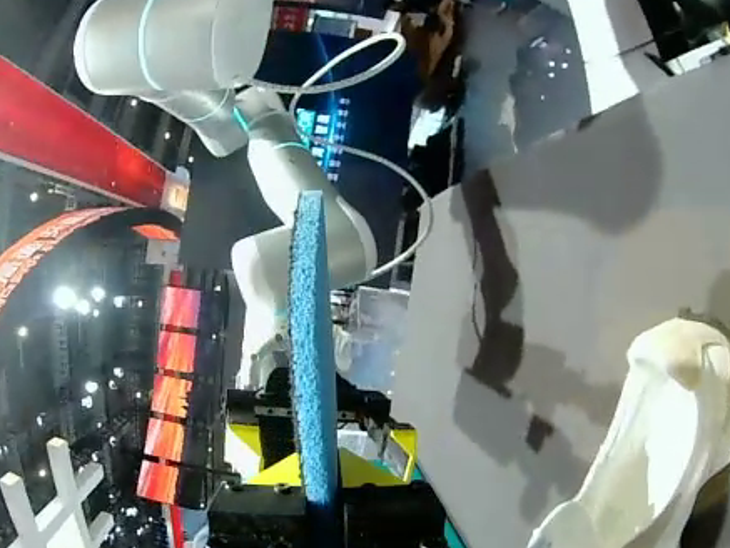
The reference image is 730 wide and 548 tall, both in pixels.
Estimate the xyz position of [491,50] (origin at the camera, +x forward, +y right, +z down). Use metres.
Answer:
(2.141, 0.957, -1.692)

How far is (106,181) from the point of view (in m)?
4.176

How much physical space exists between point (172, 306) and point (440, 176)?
5.901 meters

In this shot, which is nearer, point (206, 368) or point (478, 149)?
point (478, 149)

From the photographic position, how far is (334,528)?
7.0 centimetres

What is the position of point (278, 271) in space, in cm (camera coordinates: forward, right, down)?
(39.8, -9.9, -0.4)

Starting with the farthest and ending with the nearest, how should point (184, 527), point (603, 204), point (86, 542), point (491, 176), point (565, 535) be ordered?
point (184, 527) → point (86, 542) → point (491, 176) → point (603, 204) → point (565, 535)

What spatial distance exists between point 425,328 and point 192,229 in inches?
71.46

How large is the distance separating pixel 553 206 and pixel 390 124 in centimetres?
216.6

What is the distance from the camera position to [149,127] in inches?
228.11

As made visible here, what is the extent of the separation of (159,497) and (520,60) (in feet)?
28.997

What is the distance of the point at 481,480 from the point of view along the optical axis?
17.16 inches

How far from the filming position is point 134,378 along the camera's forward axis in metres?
5.949

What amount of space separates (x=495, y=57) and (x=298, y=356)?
9.004ft

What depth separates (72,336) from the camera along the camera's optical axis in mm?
4177

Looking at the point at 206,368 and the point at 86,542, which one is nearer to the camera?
the point at 86,542

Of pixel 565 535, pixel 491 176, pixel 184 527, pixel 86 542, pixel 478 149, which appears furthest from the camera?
pixel 184 527

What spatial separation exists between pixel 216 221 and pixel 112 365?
539.3cm

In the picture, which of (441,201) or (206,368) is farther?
(206,368)

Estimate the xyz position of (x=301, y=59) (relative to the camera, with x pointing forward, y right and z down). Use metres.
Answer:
(2.104, -0.404, -1.506)

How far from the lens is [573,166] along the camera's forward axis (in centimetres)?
36.7

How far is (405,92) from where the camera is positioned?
2.384 metres

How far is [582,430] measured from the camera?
11.22 inches
